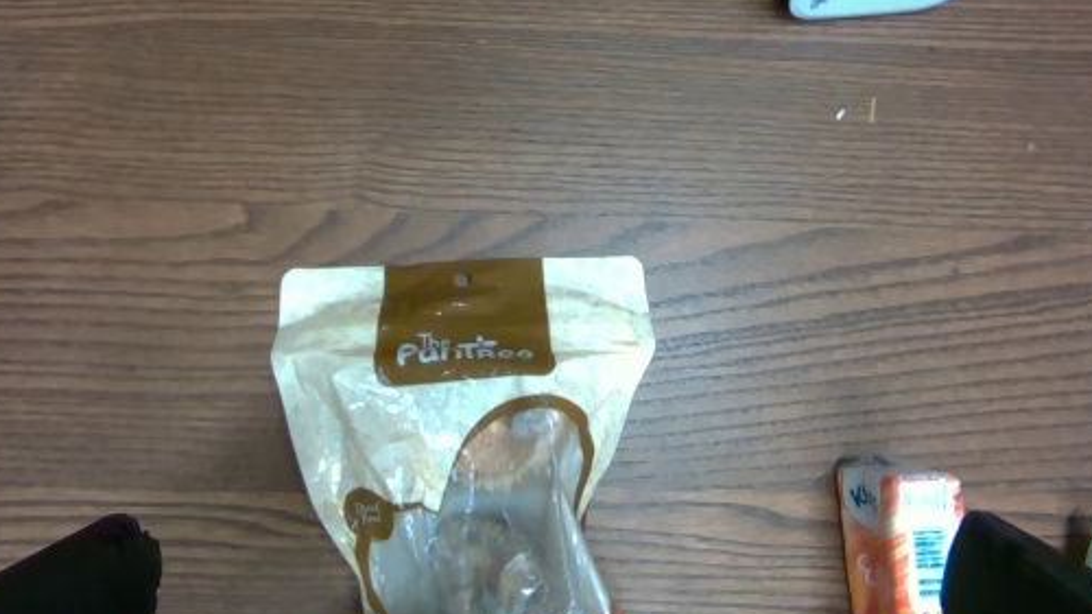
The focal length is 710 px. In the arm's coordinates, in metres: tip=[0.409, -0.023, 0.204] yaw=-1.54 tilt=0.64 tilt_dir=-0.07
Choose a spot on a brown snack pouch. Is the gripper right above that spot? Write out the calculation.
Brown snack pouch: at (457, 368)
Spot straight below the gripper: (490, 475)
Gap right in the picture ≈ -0.014 m
Gap up in the picture ≈ 0.041 m
Picture right, in the arm's axes = (cos(yaw), sin(yaw)) = (cos(-1.54), sin(-1.54)) = (0.031, -1.000)
Picture up, in the arm's axes = (-sin(yaw), cos(yaw)) = (1.000, 0.031)
Move = gap right × picture right + gap up × picture up = -0.014 × (0.031, -1.000) + 0.041 × (1.000, 0.031) = (0.041, 0.015) m
New position = tip + move = (0.409, -0.023) + (0.041, 0.015) = (0.450, -0.008) m
Distance to move = √(0.041² + 0.015²) = 0.044 m
Lined up (within 0.02 m)? 0.044 ≥ 0.02, so no
